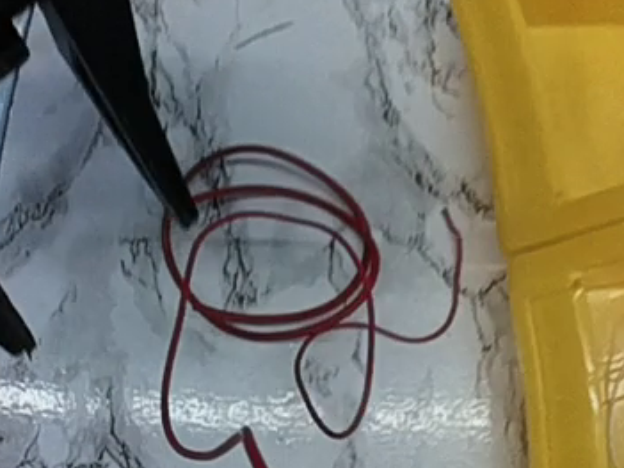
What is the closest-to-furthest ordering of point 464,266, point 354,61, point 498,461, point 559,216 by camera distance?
1. point 559,216
2. point 498,461
3. point 464,266
4. point 354,61

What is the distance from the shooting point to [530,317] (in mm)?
192

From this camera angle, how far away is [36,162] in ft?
0.837

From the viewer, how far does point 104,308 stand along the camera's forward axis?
23.6cm

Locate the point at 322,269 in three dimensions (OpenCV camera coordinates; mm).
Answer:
(4, 14, 236)

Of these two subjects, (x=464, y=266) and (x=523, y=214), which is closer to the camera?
(x=523, y=214)

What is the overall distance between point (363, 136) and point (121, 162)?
0.103 metres

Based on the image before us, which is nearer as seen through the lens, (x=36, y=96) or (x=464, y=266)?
(x=464, y=266)

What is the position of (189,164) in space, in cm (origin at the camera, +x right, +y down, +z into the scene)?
(-5.1, -2.9, 25.0)

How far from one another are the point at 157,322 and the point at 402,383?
9.7 centimetres

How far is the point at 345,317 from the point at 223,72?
11.9 centimetres

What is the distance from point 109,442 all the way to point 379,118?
6.71 inches

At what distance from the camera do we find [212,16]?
0.269 metres

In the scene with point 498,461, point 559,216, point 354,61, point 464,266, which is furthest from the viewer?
point 354,61

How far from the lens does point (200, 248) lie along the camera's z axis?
0.789 ft

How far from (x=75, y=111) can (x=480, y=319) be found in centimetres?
19.6

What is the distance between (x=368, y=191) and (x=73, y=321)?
5.14 inches

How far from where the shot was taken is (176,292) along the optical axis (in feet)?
0.775

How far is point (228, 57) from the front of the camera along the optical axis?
0.863ft

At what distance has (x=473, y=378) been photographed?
22.2 centimetres

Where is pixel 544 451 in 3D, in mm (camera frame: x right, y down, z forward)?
(76, 70, 181)

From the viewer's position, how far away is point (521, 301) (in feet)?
0.642

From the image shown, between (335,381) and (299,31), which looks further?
(299,31)
